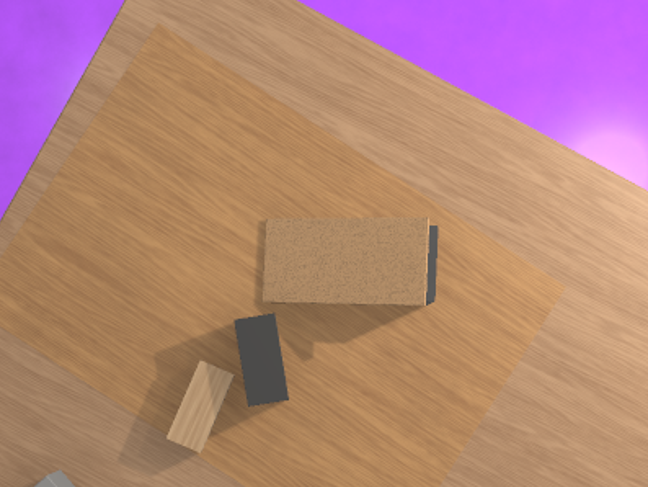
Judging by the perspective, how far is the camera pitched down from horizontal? approx. 82°
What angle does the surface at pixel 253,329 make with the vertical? approx. 90°
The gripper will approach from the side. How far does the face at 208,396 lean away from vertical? approx. 90°
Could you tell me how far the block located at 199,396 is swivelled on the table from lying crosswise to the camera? approx. 67°
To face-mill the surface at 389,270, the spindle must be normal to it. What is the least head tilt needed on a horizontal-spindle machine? approx. 68°
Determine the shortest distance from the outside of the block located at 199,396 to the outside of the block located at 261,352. approx. 0.7 centimetres
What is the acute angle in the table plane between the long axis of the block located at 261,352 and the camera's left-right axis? approx. 81°
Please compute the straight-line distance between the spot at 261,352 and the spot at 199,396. approx. 6.4 centimetres
